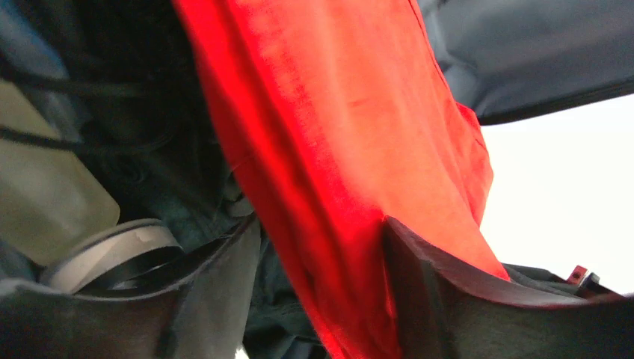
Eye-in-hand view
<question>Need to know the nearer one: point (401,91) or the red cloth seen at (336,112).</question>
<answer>red cloth seen at (336,112)</answer>
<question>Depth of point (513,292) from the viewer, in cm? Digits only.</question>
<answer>6.4</answer>
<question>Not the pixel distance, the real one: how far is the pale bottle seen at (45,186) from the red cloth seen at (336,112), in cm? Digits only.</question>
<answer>13.0</answer>
